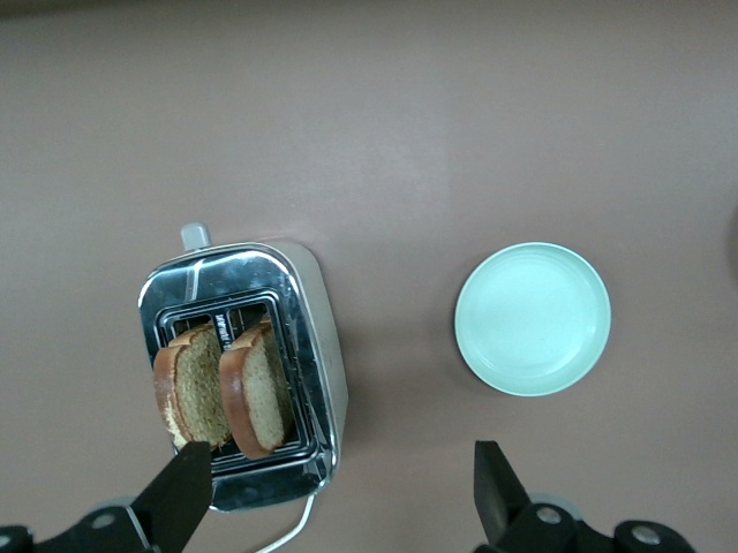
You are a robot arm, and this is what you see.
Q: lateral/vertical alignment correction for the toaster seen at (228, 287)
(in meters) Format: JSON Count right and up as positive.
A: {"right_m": -0.117, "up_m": 0.036}
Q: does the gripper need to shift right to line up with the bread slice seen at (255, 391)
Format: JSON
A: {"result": false}
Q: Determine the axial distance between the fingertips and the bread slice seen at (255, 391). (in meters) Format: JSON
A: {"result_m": 0.213}
